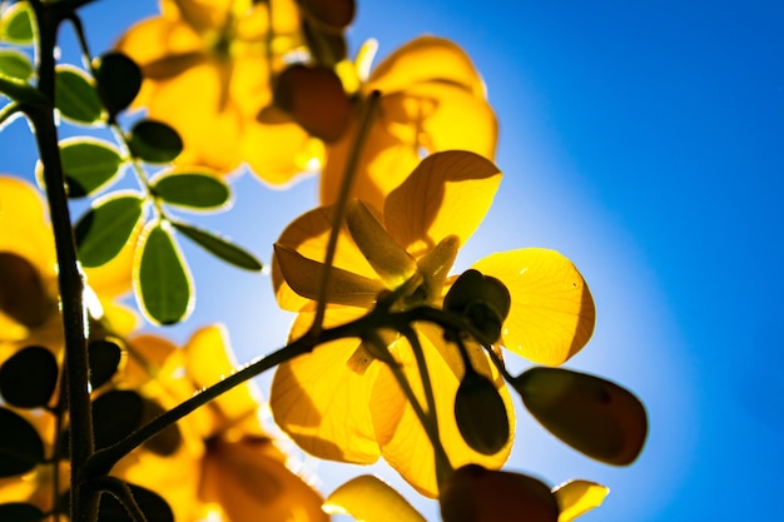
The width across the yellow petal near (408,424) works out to 15 mm.
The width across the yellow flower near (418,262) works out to 36 mm.
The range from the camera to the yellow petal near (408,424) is 145 mm.
